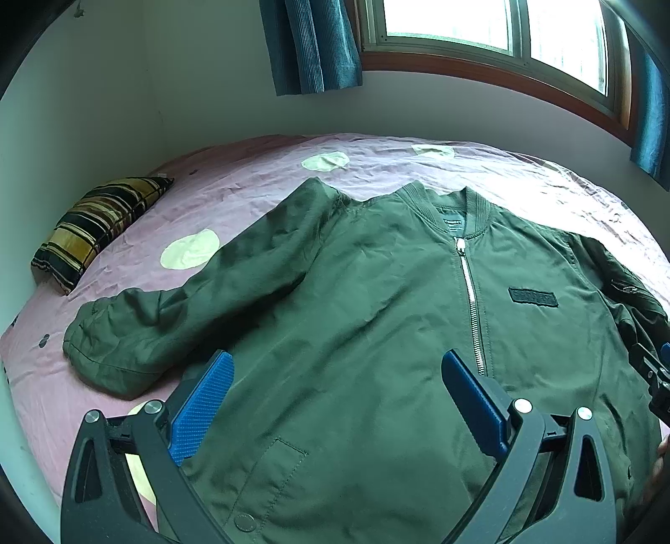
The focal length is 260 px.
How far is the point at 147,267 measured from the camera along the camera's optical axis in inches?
12.65

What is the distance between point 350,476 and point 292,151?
64.2cm

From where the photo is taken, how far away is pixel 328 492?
0.358ft

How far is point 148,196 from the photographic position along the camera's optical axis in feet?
1.61

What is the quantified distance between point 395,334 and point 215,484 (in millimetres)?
187

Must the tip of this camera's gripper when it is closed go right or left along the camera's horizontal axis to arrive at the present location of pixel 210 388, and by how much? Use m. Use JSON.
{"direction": "left", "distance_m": 0.050}

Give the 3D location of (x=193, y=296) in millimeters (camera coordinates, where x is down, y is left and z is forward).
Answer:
(14, 129, 207)

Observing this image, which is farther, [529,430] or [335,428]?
[335,428]

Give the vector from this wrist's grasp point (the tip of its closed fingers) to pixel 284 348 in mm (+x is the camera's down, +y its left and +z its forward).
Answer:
(17, 39, 59)

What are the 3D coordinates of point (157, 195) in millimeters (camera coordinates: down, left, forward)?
(-219, 455, 514)

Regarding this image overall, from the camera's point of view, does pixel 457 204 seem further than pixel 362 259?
Yes

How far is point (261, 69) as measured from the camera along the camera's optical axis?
0.60 metres

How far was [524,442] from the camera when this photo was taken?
0.151 feet

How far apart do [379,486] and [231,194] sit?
504 mm

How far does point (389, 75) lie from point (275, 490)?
89.9cm

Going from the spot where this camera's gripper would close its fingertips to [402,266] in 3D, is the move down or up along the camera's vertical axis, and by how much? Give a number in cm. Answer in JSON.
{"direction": "up", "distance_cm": 5.0}

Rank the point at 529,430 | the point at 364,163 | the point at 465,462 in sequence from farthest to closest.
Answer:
the point at 364,163 > the point at 465,462 > the point at 529,430

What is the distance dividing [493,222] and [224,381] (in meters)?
0.38

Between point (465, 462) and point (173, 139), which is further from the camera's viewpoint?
point (173, 139)

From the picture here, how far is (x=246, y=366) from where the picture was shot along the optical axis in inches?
7.46

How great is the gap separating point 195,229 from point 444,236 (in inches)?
15.13

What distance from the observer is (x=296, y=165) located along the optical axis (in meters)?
0.51

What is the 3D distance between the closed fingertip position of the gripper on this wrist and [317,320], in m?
0.08

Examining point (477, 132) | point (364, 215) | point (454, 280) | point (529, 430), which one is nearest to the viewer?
point (529, 430)

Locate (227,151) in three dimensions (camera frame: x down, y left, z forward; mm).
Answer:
(-378, 316, 636)

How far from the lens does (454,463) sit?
0.12m

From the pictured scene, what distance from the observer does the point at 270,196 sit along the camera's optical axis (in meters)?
0.43
